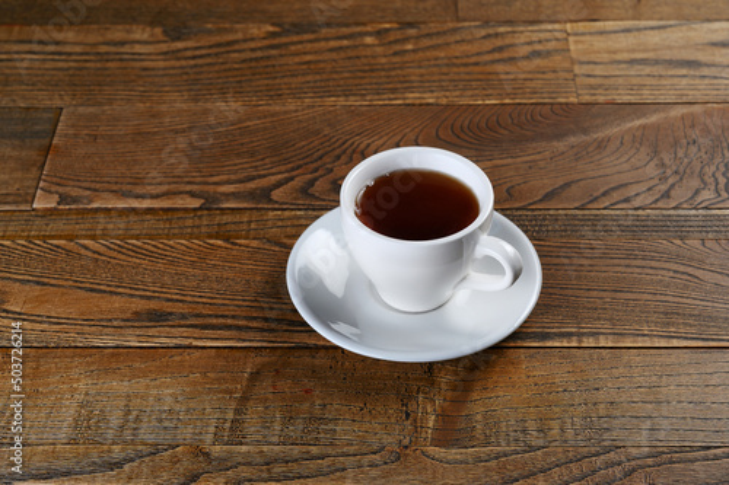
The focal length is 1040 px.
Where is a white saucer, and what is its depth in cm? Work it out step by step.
Pixel: (391, 328)
Edges: (289, 290), (528, 313)
Size in the image = √((528 - 289)² + (313 - 290)²) = 240 px
Real size ≈ 14.2 cm
Distance = focal length × real size / size in the image = 1040 × 14.2 / 240 = 61.5 cm
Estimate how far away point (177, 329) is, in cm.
64.1
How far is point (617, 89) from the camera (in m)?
0.80
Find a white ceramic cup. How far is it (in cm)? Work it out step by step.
Pixel: (430, 257)
Edges: (346, 178), (497, 290)
Size in the image = √((497 - 346)² + (290 - 178)²) = 188 px
Real size ≈ 10.8 cm
Distance = focal length × real size / size in the image = 1040 × 10.8 / 188 = 59.7 cm
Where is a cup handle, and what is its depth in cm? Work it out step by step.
Pixel: (502, 258)
Edges: (458, 290), (512, 246)
Size in the image = √((512 - 458)² + (290 - 246)²) = 70 px
Real size ≈ 3.9 cm
Distance = focal length × real size / size in the image = 1040 × 3.9 / 70 = 57.9 cm
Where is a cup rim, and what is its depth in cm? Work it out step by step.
Pixel: (422, 242)
Edges: (340, 192), (493, 198)
Size in the image = √((493 - 340)² + (198 - 192)²) = 153 px
Real size ≈ 8.7 cm
Distance = focal length × real size / size in the image = 1040 × 8.7 / 153 = 59.1 cm
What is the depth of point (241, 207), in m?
0.72
